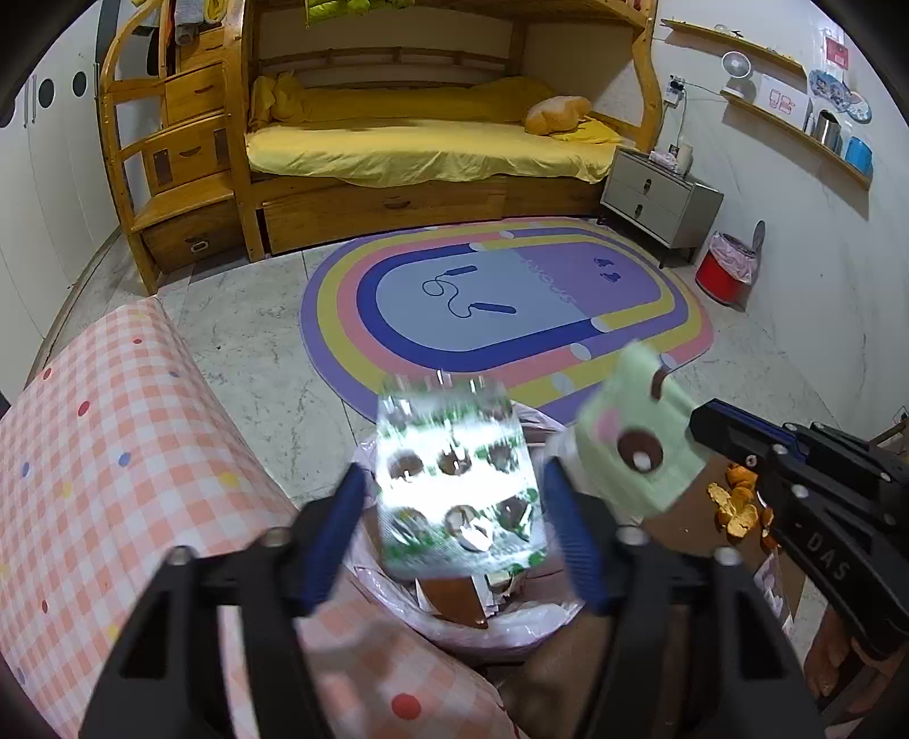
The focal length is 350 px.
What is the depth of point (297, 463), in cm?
61.1
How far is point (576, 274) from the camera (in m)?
1.15
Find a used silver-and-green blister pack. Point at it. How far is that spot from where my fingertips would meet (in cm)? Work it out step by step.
Where the fingertips would meet: at (452, 475), depth ≈ 13.1 cm
Used silver-and-green blister pack: at (459, 496), depth ≈ 10.9 cm
Ahead = object depth - fingertip depth = 10.9 - 13.1 = -2.2 cm
Right of the fingertips ≈ 0.2 cm
Down from the fingertips ≈ 0.1 cm
Distance = √(ahead² + right² + down²) = √((-2.2)² + 0.2² + 0.1²) = 2.2 cm
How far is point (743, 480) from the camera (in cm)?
29.7
